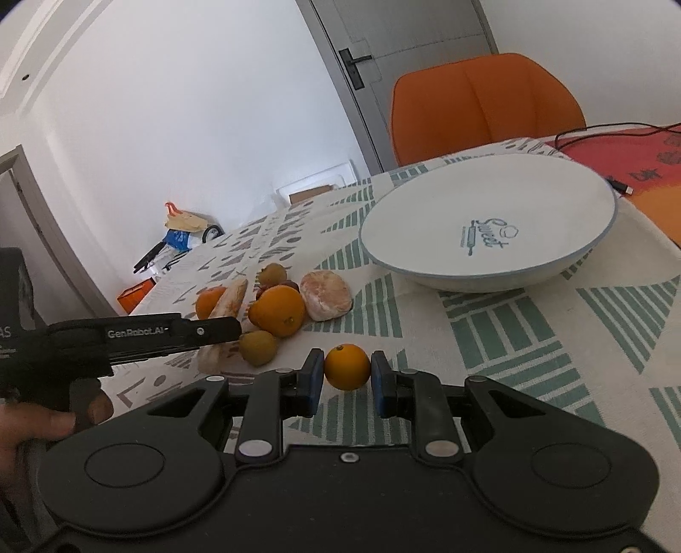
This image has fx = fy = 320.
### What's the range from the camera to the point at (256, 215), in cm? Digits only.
163

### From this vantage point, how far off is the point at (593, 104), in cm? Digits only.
69

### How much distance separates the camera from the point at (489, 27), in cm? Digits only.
111

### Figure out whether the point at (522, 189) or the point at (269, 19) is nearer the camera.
point at (522, 189)

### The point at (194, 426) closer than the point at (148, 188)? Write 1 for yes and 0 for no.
1

